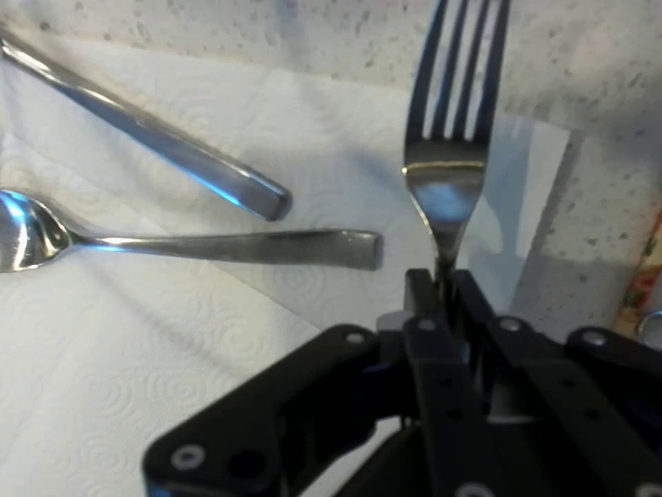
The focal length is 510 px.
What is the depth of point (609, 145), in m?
0.181
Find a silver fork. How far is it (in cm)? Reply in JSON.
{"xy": [444, 157], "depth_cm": 15.3}
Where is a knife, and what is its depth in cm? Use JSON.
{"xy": [233, 183], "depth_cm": 20.1}
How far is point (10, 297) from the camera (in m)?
0.237
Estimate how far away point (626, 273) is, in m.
0.200
